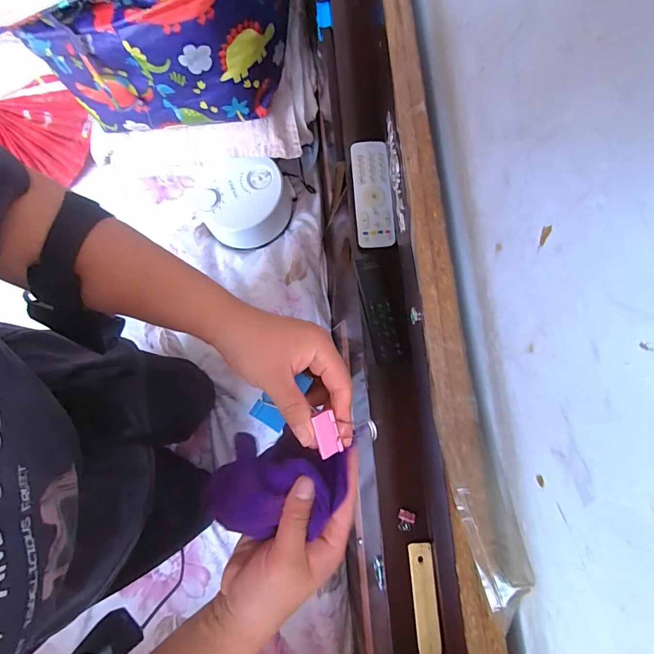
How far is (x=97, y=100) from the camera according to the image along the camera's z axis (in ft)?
2.219

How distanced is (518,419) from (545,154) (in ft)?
0.664

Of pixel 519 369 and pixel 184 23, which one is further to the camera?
pixel 184 23

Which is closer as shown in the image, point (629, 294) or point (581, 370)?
point (629, 294)

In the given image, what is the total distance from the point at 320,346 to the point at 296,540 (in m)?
0.136

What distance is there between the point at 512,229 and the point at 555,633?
311 millimetres

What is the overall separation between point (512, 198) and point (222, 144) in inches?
26.20

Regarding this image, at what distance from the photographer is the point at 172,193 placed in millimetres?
885

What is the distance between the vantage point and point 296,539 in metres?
0.262

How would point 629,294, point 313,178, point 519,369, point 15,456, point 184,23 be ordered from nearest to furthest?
point 629,294 < point 15,456 < point 519,369 < point 184,23 < point 313,178

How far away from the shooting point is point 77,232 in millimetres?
280

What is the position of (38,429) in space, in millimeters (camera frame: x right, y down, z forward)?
(-185, 66, 244)

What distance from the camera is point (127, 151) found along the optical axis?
825 millimetres

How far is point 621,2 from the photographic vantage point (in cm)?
18.6

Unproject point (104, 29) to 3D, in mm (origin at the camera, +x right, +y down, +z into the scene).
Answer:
(-315, -420, 538)

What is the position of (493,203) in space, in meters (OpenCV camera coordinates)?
(0.147, -0.110, 0.336)

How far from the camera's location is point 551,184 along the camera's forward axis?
0.251 metres

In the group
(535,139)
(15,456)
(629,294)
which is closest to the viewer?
(629,294)

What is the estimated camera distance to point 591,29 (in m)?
0.205

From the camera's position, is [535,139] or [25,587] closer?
[25,587]

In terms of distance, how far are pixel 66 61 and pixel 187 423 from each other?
0.677m

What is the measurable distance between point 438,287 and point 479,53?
0.210 meters

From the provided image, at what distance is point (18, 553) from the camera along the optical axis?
7.96 inches
